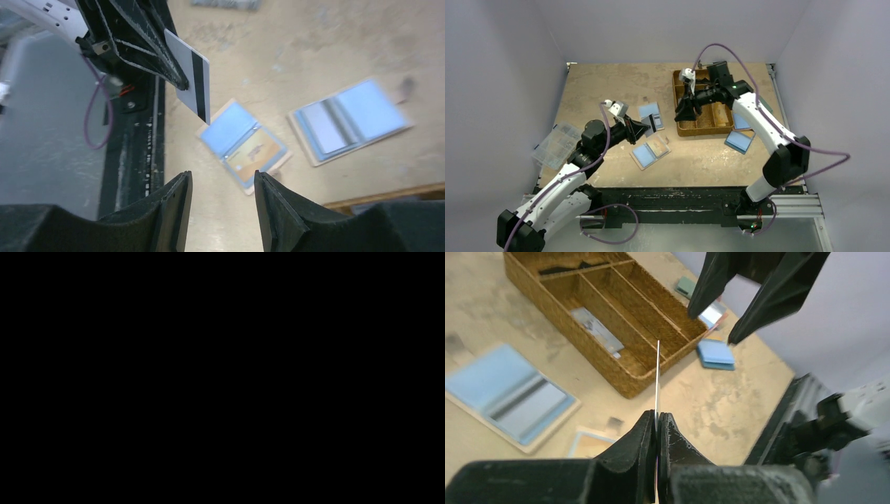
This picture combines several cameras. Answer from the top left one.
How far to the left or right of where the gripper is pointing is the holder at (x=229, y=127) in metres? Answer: 0.011m right
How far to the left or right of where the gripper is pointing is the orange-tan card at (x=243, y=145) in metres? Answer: 0.037m right
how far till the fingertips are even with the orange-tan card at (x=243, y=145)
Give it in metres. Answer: around 0.200m
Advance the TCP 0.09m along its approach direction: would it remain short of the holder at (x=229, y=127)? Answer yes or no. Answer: yes
